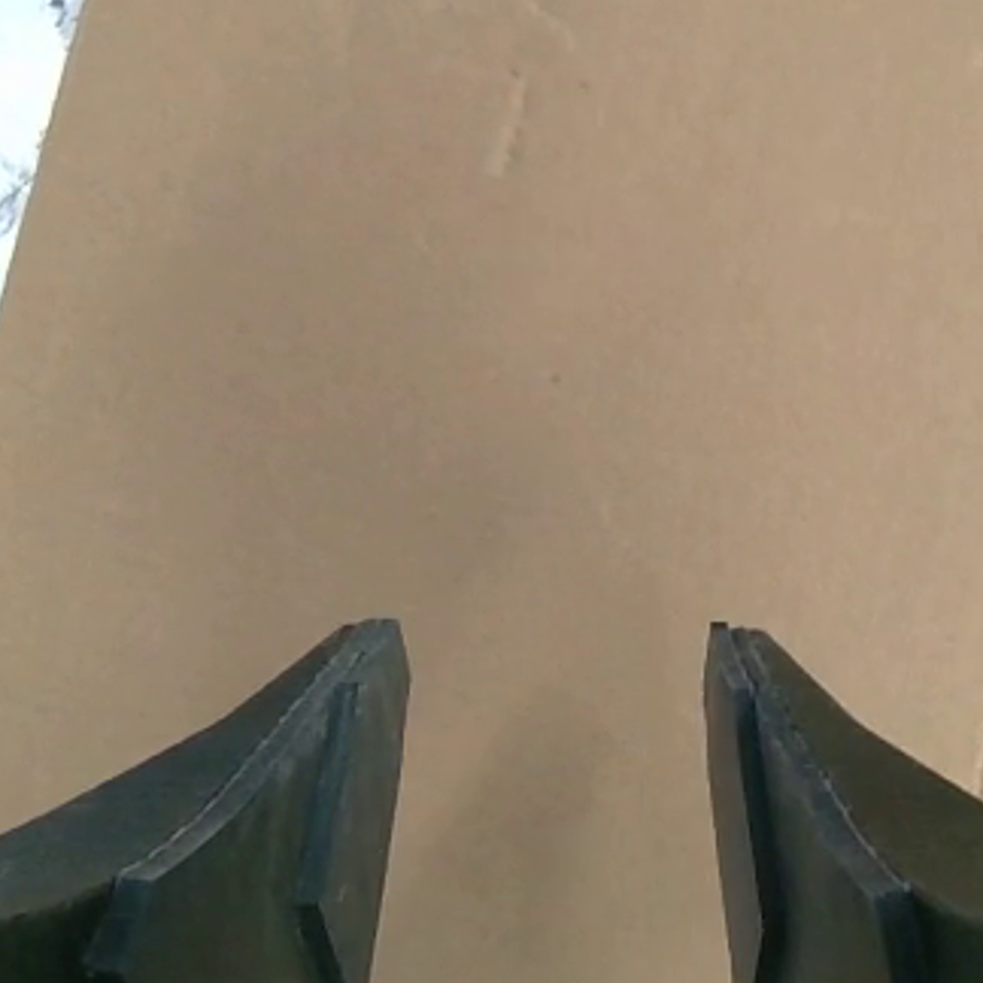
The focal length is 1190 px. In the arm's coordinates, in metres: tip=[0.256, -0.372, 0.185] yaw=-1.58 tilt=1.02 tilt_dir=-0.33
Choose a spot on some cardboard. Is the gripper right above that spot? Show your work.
Cardboard: pixel (593, 232)
Where the gripper would land: (425, 639)
Gap right in the picture ≈ 0.027 m
Gap up in the picture ≈ 0.069 m
Picture right, in the arm's axes = (cos(yaw), sin(yaw)) = (cos(-1.58), sin(-1.58)) = (-0.009, -1.000)
Picture up, in the arm's axes = (-sin(yaw), cos(yaw)) = (1.000, -0.009)
Move = gap right * picture right + gap up * picture up = 0.027 * (-0.009, -1.000) + 0.069 * (1.000, -0.009) = (0.069, -0.028) m
Target = tip + move = (0.256, -0.372) + (0.069, -0.028) = (0.325, -0.400) m
Length of the move = sqrt(0.069^2 + (-0.028)^2) = 0.074 m
Lined up (within 0.02 m)? 0.074 >= 0.02, so no
